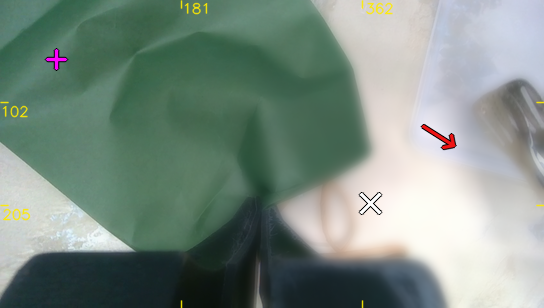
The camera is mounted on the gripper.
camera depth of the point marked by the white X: 33 centimeters
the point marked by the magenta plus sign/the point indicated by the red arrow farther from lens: the point indicated by the red arrow
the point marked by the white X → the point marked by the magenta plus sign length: 35 centimeters
